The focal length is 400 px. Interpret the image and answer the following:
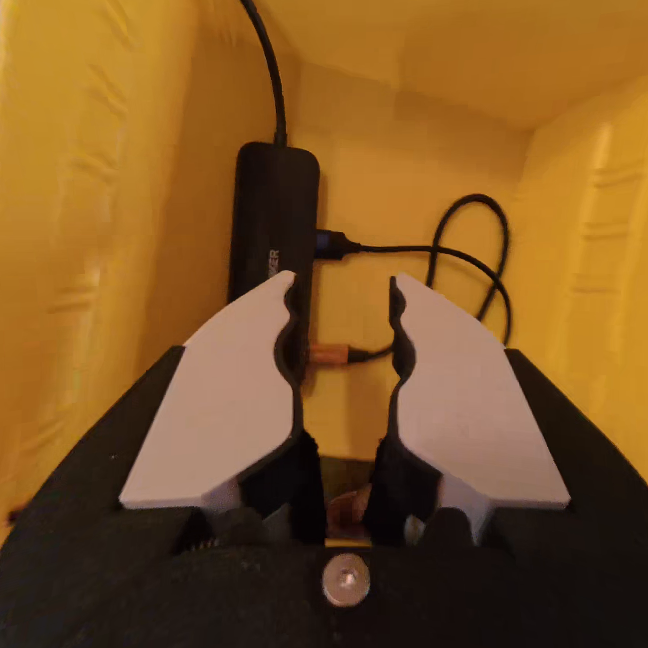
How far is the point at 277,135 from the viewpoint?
0.627 feet

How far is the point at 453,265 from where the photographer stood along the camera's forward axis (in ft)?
0.714

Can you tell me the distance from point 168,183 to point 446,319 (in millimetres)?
156

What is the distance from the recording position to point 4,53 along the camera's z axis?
9.4 cm

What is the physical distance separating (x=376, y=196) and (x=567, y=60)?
100mm

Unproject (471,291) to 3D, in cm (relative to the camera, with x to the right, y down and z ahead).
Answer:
(8.3, -1.9, 22.0)

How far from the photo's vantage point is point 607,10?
0.425 feet

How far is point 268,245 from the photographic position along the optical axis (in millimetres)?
192

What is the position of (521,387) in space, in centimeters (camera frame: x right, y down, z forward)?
(4.1, 1.3, 8.2)

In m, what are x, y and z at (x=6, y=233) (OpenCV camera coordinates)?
(-0.081, -0.024, 0.106)

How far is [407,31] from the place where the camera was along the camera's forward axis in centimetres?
16.1

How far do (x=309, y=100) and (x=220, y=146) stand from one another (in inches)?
1.99

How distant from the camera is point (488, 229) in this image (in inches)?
8.55

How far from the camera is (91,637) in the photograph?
0.158 feet

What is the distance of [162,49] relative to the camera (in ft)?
0.527

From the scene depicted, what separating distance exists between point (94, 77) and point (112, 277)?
0.071m

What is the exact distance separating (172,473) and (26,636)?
0.078 ft
